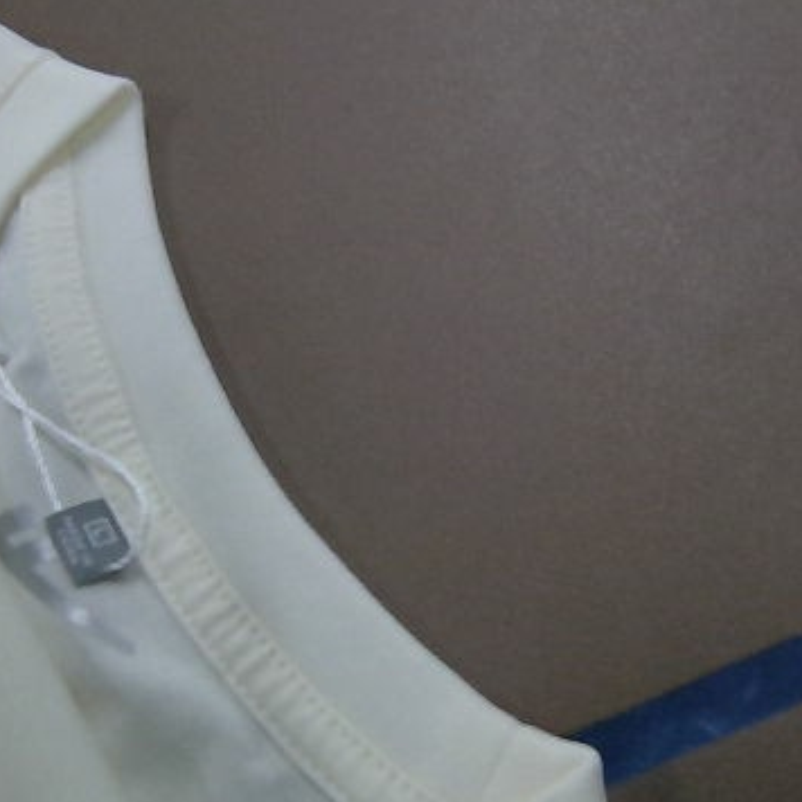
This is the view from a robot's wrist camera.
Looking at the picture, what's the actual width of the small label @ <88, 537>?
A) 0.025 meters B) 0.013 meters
B
